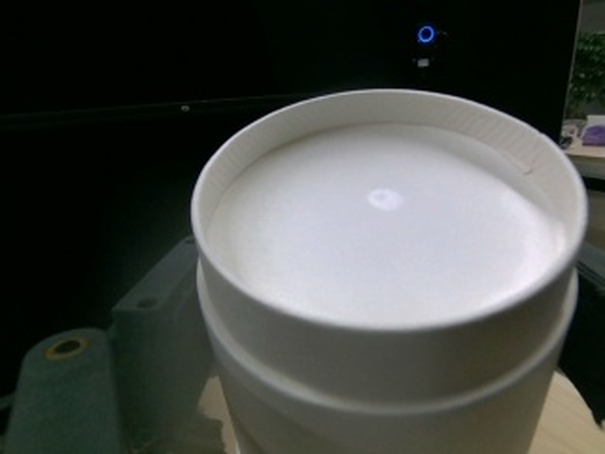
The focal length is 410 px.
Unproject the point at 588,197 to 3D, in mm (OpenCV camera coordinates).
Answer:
(1103, -114, 1482)

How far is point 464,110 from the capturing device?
0.088 m

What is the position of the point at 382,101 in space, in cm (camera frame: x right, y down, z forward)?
(1.9, -3.0, 9.6)

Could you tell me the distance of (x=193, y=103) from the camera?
4.001ft

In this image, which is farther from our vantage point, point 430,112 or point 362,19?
point 362,19

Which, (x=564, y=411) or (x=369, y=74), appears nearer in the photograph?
(x=564, y=411)

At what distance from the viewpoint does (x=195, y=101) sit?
1.224 metres

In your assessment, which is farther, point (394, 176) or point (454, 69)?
point (454, 69)

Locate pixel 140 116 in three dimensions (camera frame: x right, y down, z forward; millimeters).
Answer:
(-444, -307, 1178)

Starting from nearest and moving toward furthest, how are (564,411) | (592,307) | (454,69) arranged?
(592,307) < (564,411) < (454,69)

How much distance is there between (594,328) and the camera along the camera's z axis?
0.069 m

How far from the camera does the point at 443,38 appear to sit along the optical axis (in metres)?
1.315

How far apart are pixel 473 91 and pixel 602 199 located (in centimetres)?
67.7

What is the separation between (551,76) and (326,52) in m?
0.694

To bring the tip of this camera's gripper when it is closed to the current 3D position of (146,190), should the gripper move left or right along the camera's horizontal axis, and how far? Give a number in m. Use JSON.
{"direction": "left", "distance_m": 0.465}

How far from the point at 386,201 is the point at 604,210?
1760 millimetres

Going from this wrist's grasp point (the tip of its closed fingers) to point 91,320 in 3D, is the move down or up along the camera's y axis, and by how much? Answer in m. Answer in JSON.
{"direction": "down", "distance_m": 0.271}

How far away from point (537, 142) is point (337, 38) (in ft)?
4.487

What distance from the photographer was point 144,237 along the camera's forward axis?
1.258 m

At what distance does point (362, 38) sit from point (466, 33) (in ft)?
1.086

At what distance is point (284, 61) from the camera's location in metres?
1.277

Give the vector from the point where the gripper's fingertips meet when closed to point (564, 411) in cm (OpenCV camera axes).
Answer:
(29.7, 21.6, 35.5)

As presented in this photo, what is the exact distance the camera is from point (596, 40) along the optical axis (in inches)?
122.06

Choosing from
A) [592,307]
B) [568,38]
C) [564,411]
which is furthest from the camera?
[568,38]

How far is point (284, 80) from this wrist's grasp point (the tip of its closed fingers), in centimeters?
126.9

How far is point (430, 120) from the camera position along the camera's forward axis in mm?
93

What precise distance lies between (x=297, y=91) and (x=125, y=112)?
1.651ft
